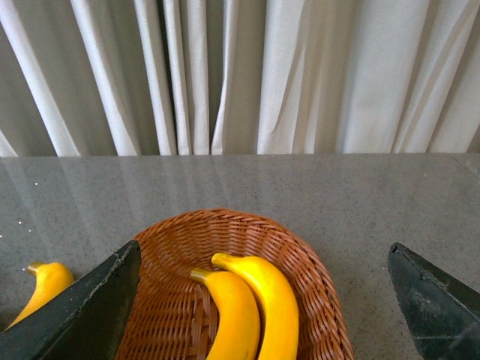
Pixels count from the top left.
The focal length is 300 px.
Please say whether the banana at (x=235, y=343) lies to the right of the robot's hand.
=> nope
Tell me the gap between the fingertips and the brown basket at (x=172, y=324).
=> 247 millimeters from the fingertips.
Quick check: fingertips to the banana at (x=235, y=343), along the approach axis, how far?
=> About 69 millimeters, forward only.
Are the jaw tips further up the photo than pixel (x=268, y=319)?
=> Yep.
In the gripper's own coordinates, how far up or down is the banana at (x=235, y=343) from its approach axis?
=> A correction of 165 millimeters down.
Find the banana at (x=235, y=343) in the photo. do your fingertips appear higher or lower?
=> The fingertips are higher in the photo.
